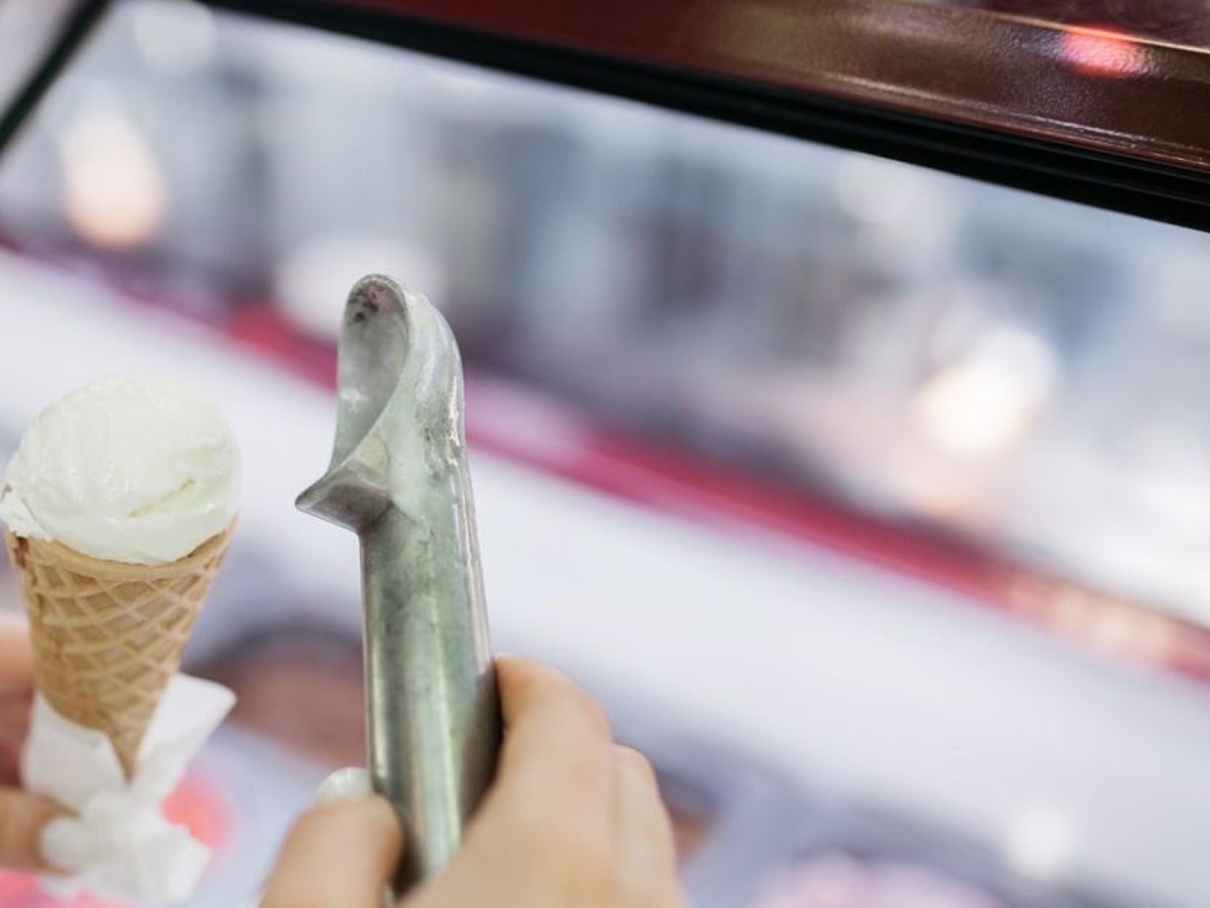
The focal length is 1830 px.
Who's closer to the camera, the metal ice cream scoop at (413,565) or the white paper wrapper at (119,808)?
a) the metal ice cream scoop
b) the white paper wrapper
a
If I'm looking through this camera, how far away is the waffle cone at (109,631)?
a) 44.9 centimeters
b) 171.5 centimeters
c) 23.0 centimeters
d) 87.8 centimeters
a
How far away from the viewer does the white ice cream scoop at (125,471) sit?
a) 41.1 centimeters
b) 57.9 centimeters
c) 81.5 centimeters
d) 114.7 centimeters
a
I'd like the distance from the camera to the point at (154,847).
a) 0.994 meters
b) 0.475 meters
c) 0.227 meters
b
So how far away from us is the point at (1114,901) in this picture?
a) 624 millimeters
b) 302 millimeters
a
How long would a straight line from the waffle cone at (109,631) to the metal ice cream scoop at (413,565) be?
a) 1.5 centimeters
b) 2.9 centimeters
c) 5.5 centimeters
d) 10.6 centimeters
d
